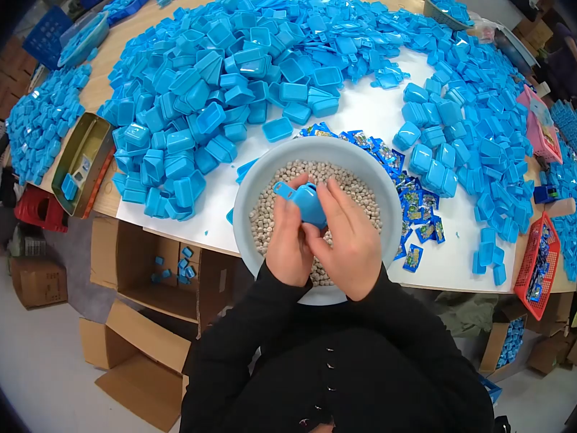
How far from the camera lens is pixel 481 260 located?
36.6 cm

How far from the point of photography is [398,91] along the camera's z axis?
44.5 centimetres

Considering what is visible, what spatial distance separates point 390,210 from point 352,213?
131 millimetres

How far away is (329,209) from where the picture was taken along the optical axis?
9.78 inches

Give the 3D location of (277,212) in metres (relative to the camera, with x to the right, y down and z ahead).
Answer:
(-0.014, -0.005, 0.272)

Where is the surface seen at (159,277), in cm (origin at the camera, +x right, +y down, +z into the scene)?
(-73.1, 34.1, 106.5)

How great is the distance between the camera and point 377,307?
0.974ft

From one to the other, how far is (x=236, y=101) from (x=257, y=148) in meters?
0.11

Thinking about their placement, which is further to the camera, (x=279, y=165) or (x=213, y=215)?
(x=213, y=215)

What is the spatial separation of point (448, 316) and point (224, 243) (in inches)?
42.62

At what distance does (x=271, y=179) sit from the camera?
0.39 m

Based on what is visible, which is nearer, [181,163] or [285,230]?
[285,230]

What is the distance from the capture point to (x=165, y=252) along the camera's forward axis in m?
1.10

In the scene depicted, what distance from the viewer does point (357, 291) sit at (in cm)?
24.9

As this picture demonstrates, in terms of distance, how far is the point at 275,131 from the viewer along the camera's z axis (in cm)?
43.7

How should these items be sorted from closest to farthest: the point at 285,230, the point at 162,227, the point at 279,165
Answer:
the point at 285,230
the point at 279,165
the point at 162,227

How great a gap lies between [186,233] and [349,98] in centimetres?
46.2

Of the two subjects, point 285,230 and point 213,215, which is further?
point 213,215

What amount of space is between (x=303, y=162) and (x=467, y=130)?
1.432 ft

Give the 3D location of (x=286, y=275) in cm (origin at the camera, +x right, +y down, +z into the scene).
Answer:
(-0.3, 6.8, 25.3)

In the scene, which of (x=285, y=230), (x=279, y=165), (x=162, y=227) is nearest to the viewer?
(x=285, y=230)

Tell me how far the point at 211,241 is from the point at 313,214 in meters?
0.24

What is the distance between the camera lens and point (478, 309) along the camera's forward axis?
0.79 meters
